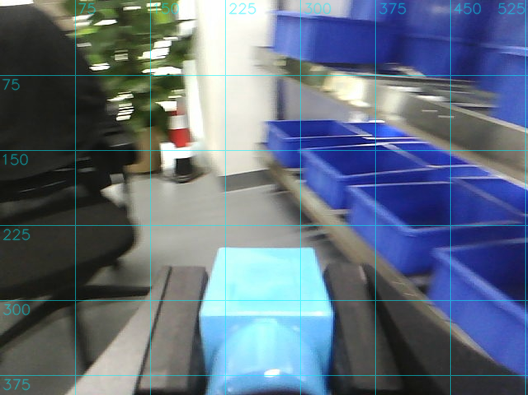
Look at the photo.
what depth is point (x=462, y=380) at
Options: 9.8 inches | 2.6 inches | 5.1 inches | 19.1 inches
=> 2.6 inches
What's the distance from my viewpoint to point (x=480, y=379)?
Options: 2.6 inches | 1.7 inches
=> 2.6 inches
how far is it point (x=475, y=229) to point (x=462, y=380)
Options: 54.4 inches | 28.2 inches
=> 54.4 inches
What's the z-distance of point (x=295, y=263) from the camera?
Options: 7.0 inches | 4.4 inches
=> 4.4 inches
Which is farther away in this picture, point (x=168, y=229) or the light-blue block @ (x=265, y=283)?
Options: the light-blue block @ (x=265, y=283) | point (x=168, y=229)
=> point (x=168, y=229)
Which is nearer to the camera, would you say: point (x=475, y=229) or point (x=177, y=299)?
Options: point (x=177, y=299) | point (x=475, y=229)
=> point (x=177, y=299)
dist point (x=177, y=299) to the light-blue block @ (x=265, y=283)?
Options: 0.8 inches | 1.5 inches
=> 0.8 inches
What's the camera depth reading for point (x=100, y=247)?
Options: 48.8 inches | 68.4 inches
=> 48.8 inches
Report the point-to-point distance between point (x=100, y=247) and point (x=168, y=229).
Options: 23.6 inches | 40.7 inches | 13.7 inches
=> 40.7 inches
